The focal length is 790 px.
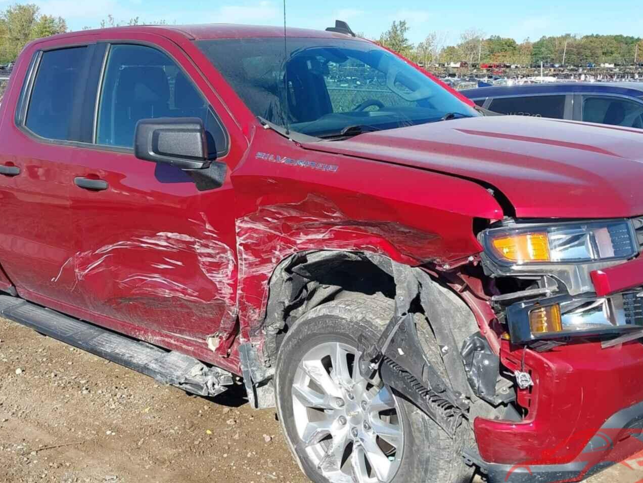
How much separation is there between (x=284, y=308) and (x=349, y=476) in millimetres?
781

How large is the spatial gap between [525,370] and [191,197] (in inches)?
68.8

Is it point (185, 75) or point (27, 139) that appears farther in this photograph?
point (27, 139)

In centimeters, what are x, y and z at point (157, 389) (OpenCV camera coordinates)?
(-101, 91, 486)

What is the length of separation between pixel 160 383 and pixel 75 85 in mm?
1843

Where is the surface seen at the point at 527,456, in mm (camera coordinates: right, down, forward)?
(732, 763, 2829)

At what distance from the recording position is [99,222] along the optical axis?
418 centimetres

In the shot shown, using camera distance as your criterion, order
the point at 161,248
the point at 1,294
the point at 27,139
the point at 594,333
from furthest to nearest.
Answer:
the point at 1,294 > the point at 27,139 > the point at 161,248 > the point at 594,333

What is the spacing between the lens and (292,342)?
349cm

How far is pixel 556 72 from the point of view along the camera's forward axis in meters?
32.6

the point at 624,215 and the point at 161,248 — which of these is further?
the point at 161,248

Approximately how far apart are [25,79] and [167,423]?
2325 millimetres

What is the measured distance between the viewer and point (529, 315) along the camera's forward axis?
2729 millimetres

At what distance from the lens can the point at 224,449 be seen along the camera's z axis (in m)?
4.06

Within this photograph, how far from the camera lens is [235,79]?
3.85 m

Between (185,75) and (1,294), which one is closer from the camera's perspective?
(185,75)

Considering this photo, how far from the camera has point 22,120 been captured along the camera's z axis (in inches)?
190

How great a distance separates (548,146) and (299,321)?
4.24ft

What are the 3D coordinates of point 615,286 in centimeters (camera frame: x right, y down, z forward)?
(100, 15, 271)

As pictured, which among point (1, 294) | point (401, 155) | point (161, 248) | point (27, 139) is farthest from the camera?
point (1, 294)

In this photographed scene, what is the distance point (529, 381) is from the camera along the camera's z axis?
9.17ft

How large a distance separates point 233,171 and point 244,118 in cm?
27

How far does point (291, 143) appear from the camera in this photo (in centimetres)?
346
